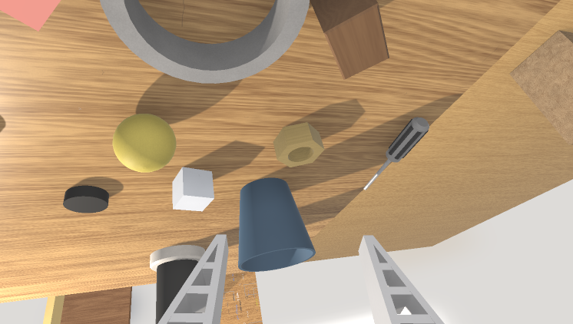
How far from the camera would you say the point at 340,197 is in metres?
0.44

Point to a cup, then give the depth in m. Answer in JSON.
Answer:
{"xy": [270, 227], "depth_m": 0.304}

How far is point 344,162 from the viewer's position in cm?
35.0

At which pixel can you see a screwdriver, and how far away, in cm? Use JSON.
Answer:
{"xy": [403, 143], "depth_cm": 31.1}

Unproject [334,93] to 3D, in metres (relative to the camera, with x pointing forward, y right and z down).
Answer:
(0.247, 0.039, -0.056)

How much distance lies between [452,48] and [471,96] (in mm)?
1933

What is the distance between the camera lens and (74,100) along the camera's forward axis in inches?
7.80

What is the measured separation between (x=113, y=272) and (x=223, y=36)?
515 mm

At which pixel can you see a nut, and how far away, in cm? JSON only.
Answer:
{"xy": [296, 140], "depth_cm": 26.2}

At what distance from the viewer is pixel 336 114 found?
27.1 cm

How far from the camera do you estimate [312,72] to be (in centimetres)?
22.3

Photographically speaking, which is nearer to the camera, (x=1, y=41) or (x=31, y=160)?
(x=1, y=41)

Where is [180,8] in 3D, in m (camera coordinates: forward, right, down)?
(0.163, -0.058, -0.083)

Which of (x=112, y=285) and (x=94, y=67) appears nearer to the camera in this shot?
(x=94, y=67)

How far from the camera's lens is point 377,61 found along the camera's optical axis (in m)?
0.17

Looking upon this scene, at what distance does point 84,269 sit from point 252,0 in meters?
0.52

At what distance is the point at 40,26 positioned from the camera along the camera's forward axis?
112 millimetres

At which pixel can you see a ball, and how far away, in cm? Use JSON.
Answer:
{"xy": [144, 143], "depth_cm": 19.7}

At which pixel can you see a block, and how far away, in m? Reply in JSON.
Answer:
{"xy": [350, 24], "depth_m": 0.148}

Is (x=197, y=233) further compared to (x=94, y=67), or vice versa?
(x=197, y=233)

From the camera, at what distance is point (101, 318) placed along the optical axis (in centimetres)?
161.1

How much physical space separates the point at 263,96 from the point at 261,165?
10.2cm
